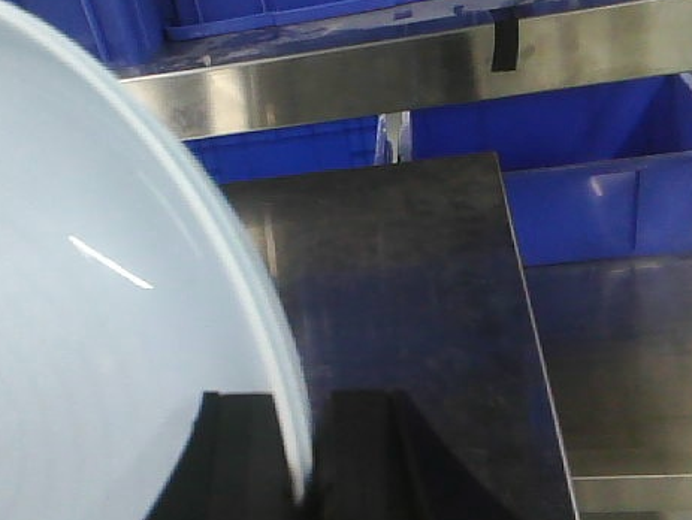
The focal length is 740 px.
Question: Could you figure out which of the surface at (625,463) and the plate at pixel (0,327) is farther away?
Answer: the surface at (625,463)

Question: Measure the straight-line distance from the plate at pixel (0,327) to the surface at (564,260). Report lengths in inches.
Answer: 43.7 in

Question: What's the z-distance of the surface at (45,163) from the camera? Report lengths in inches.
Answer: 5.6 in

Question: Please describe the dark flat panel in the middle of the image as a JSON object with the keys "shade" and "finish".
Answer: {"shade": "dark", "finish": "slightly reflective"}

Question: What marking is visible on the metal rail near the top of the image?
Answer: A strip of black tape

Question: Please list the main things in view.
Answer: White rounded object, blue bins, metal rail, dark panel, black gripper fingers

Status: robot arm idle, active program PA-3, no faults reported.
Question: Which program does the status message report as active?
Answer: PA-3

